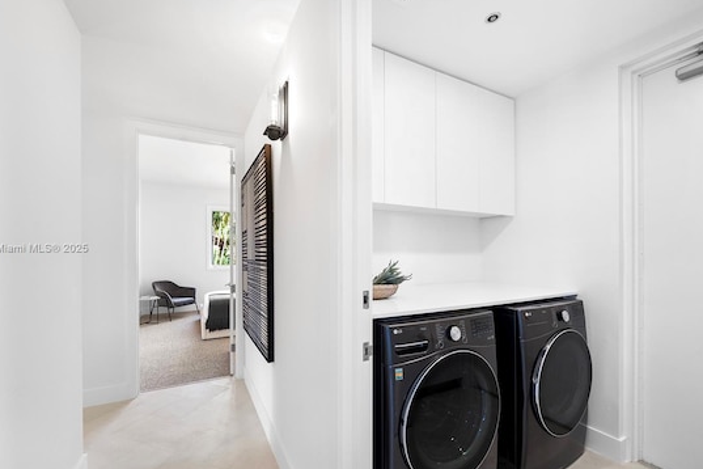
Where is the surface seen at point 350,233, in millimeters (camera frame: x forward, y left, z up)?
(1105, 8, 0)

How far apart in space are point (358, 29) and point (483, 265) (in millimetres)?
1983

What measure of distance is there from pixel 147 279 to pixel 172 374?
379 centimetres

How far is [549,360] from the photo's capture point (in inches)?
63.9

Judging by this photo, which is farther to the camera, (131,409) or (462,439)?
(131,409)

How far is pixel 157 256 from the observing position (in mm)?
6220

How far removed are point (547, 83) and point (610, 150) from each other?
2.07ft

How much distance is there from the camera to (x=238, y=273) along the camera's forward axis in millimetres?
2972

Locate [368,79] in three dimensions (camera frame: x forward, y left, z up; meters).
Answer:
(1.16, -0.05, 0.53)

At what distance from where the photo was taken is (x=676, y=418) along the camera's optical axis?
67.6 inches

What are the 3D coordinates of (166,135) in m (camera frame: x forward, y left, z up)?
(2.77, 1.58, 0.84)

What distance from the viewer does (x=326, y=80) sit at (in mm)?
1233

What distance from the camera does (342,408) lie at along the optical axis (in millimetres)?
1074

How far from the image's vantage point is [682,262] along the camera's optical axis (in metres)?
1.73

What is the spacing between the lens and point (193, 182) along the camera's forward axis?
20.1 ft

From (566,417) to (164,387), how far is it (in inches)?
118

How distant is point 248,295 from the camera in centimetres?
255

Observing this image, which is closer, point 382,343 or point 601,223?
point 382,343

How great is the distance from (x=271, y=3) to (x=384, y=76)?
25.7 inches

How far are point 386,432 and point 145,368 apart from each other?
3.10 m

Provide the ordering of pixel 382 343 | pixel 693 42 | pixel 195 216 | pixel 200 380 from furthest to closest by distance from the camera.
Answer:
pixel 195 216
pixel 200 380
pixel 693 42
pixel 382 343

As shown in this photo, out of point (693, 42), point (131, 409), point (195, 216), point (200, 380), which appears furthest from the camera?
point (195, 216)

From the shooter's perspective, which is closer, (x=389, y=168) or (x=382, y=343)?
(x=382, y=343)
